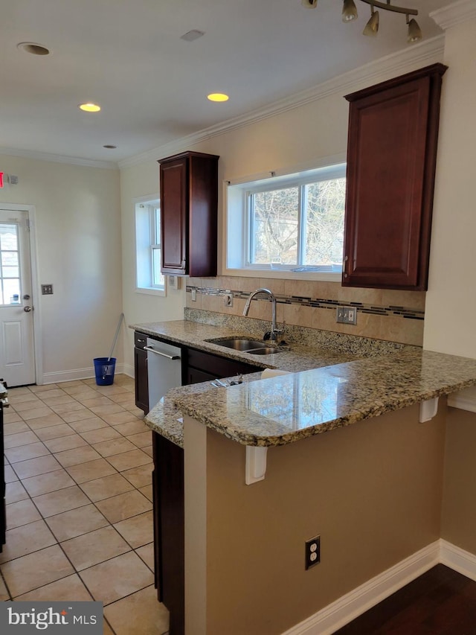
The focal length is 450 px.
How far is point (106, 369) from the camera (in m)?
5.301
